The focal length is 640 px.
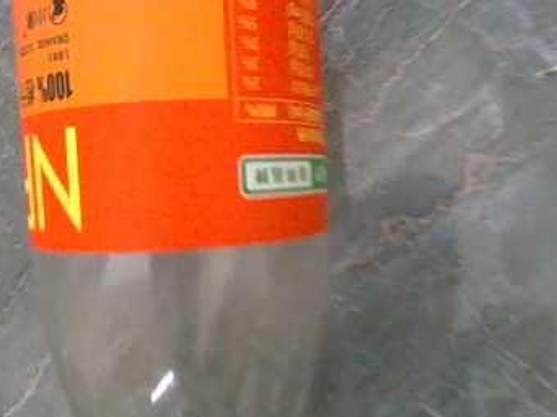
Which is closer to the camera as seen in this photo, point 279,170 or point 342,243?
point 279,170

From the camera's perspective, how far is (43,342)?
0.540 feet

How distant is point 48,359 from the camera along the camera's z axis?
0.164 m

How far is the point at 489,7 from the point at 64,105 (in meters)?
0.098

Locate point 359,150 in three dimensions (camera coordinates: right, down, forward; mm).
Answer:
(19, -14, 151)

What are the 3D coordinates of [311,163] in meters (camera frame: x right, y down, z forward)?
(0.006, -0.008, 0.114)

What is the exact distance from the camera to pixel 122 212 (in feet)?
0.325

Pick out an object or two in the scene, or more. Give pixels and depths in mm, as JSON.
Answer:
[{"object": "orange label", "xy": [168, 136], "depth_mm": 98}]

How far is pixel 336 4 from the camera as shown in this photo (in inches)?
6.01

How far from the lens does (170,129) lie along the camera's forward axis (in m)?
0.098

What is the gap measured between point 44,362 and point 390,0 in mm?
126

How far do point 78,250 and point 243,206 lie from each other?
1.09 inches

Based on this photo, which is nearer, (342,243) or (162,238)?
(162,238)

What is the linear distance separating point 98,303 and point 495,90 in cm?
9.9

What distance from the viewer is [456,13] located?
148 mm

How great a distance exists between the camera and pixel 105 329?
4.20 inches

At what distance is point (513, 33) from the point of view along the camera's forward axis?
0.478 feet

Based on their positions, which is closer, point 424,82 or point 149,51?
point 149,51
